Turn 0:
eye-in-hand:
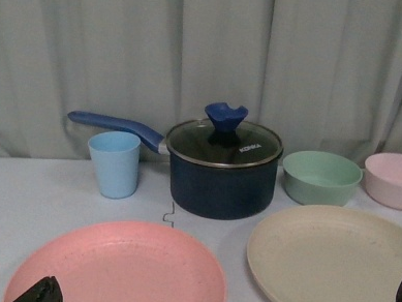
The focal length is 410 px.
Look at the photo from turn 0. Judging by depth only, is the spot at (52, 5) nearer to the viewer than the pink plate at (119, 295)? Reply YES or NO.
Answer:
NO.
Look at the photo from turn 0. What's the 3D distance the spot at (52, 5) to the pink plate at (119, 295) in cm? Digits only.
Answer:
40.9
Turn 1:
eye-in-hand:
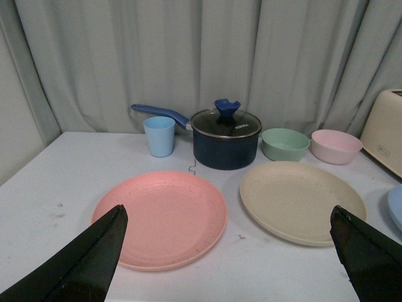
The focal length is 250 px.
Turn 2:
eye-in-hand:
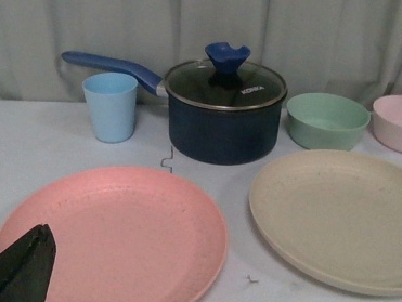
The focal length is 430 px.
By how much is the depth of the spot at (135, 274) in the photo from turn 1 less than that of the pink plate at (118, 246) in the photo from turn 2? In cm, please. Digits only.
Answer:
9.2
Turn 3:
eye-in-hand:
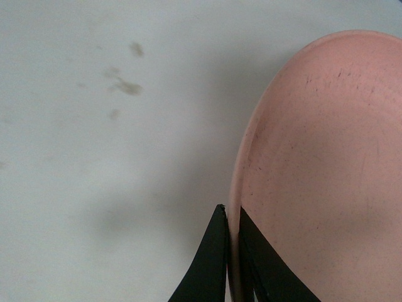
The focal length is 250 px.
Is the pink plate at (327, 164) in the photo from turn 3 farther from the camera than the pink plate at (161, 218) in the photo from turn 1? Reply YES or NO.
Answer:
NO.
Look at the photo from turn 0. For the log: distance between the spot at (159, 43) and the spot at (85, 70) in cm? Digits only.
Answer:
12.2
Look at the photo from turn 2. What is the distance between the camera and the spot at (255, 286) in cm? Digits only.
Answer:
41.8
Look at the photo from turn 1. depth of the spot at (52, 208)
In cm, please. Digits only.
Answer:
46.8
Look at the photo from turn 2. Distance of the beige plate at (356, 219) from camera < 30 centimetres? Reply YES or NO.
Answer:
NO.
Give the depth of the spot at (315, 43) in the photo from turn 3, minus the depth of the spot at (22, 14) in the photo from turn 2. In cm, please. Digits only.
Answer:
-47.5
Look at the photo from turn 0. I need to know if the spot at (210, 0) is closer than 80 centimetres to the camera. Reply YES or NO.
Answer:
YES.
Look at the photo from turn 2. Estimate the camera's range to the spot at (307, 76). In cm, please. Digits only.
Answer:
68.2
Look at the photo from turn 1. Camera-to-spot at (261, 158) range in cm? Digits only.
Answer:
63.1
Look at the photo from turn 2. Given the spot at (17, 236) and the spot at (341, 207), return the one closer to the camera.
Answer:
spot at (17, 236)
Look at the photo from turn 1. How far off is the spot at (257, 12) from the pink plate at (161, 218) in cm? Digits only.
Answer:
46.8
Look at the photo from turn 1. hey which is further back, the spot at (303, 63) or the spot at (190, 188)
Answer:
spot at (303, 63)
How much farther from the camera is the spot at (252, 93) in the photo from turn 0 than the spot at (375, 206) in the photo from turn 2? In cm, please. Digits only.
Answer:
14.1
